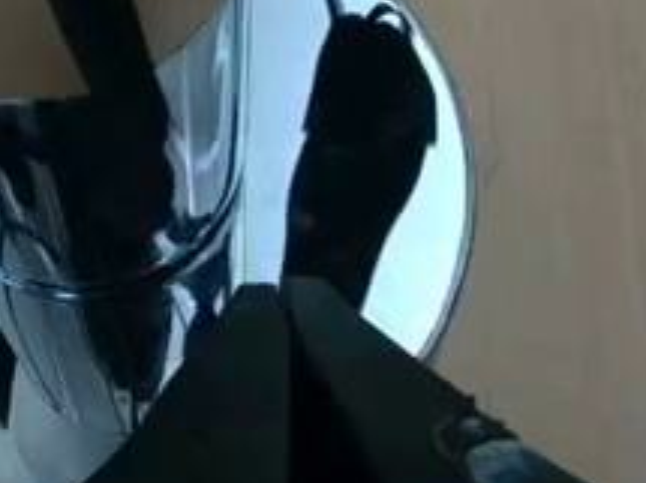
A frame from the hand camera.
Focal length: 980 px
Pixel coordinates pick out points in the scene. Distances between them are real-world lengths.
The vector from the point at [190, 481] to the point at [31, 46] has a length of 3.3 centimeters.
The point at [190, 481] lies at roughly 6.4 centimeters from the camera.
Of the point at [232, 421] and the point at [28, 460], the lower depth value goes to the point at [232, 421].
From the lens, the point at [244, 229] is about 12.4 centimeters away.
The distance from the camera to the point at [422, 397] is 8.1 centimeters.
